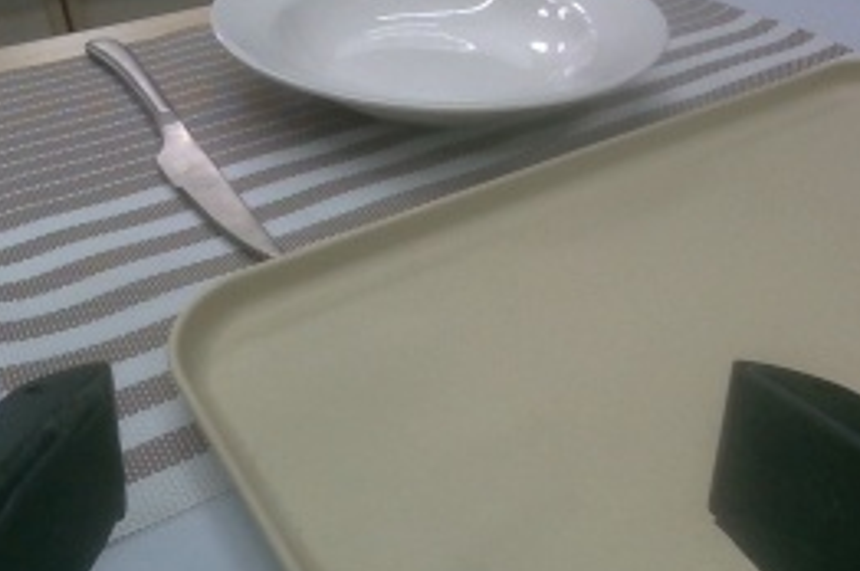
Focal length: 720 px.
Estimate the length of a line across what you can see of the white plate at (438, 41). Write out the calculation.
Physical span ≈ 19.2 cm
Edges: (221, 41), (664, 41)
Apparent span = 664 - 221 = 443 px
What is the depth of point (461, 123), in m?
0.292
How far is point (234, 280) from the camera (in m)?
0.222
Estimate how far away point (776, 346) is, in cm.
22.0
